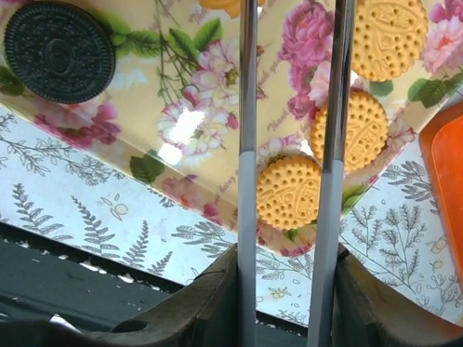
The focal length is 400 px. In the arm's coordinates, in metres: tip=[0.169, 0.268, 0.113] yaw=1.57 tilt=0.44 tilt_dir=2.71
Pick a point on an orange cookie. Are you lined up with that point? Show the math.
Orange cookie: at (366, 119)
Spot straight below the gripper: (288, 252)
Error right in the picture ~ 0.065 m
Error up in the picture ~ 0.020 m
Picture right, in the arm's axes = (cos(yaw), sin(yaw)) = (cos(1.57), sin(1.57)) = (0.001, 1.000)
Picture up, in the arm's axes = (-sin(yaw), cos(yaw)) = (-1.000, 0.001)
Move = error right * picture right + error up * picture up = 0.065 * (0.001, 1.000) + 0.020 * (-1.000, 0.001) = (-0.020, 0.065) m
Target = tip + move = (0.169, 0.268) + (-0.020, 0.065) = (0.149, 0.333) m
Length of the move = sqrt((-0.020)**2 + 0.065**2) = 0.068 m
Lined up (within 0.02 m)? 0.068 >= 0.02, so no
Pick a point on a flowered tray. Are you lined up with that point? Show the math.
Flowered tray: at (159, 126)
Spot straight below the gripper: (288, 252)
Error right in the picture ~ -0.053 m
Error up in the picture ~ 0.020 m
Picture right, in the arm's axes = (cos(yaw), sin(yaw)) = (cos(1.57), sin(1.57)) = (0.001, 1.000)
Picture up, in the arm's axes = (-sin(yaw), cos(yaw)) = (-1.000, 0.001)
Move = error right * picture right + error up * picture up = -0.053 * (0.001, 1.000) + 0.020 * (-1.000, 0.001) = (-0.020, -0.053) m
Target = tip + move = (0.169, 0.268) + (-0.020, -0.053) = (0.149, 0.215) m
Length of the move = sqrt((-0.020)**2 + (-0.053)**2) = 0.057 m
Lined up (within 0.02 m)? 0.057 >= 0.02, so no
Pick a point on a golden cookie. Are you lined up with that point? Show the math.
Golden cookie: at (287, 183)
Spot straight below the gripper: (288, 252)
Error right in the picture ~ 0.017 m
Error up in the picture ~ -0.017 m (measured parallel to the ground, though from here the point appears above the landing spot)
Picture right, in the arm's axes = (cos(yaw), sin(yaw)) = (cos(1.57), sin(1.57)) = (0.001, 1.000)
Picture up, in the arm's axes = (-sin(yaw), cos(yaw)) = (-1.000, 0.001)
Move = error right * picture right + error up * picture up = 0.017 * (0.001, 1.000) + (-0.017) * (-1.000, 0.001) = (0.017, 0.017) m
Target = tip + move = (0.169, 0.268) + (0.017, 0.017) = (0.186, 0.285) m
Length of the move = sqrt(0.017**2 + 0.017**2) = 0.024 m
Lined up (within 0.02 m)? 0.024 >= 0.02, so no
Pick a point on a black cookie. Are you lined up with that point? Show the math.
Black cookie: at (60, 58)
Spot straight below the gripper: (288, 252)
Error right in the picture ~ -0.091 m
Error up in the picture ~ 0.060 m
Picture right, in the arm's axes = (cos(yaw), sin(yaw)) = (cos(1.57), sin(1.57)) = (0.001, 1.000)
Picture up, in the arm's axes = (-sin(yaw), cos(yaw)) = (-1.000, 0.001)
Move = error right * picture right + error up * picture up = -0.091 * (0.001, 1.000) + 0.060 * (-1.000, 0.001) = (-0.060, -0.091) m
Target = tip + move = (0.169, 0.268) + (-0.060, -0.091) = (0.109, 0.177) m
Length of the move = sqrt((-0.060)**2 + (-0.091)**2) = 0.109 m
Lined up (within 0.02 m)? 0.109 >= 0.02, so no
